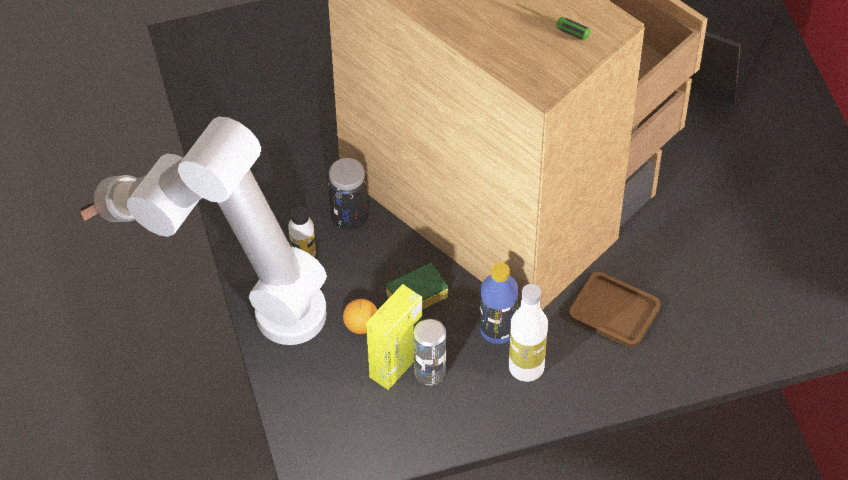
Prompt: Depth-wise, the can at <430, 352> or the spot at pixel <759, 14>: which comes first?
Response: Closer: the can at <430, 352>

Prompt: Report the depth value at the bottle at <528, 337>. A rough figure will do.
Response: I'd say 11 ft.

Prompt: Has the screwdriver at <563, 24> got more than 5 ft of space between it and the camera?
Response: yep

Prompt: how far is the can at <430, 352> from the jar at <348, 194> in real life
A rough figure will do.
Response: approx 1 ft

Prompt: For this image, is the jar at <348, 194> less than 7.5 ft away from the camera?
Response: nope

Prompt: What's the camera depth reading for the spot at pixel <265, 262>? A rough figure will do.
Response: It's about 11 ft away.

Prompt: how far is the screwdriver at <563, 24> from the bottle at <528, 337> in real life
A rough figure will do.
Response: I'd say 2 ft.

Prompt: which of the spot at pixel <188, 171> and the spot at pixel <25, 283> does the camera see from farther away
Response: The farther one is the spot at pixel <25, 283>.

